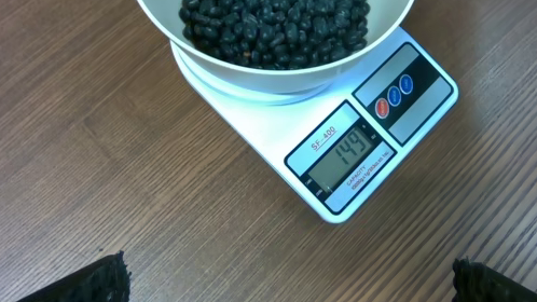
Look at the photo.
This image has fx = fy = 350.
Give the horizontal offset in the image from the fingertips to the scale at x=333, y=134.
Right: 2.5 cm

Straight-line distance, gripper fingertips to the display at x=338, y=163?
About 16.3 cm

would 40 cm of forward travel leave the gripper short of the scale
True or false?
False

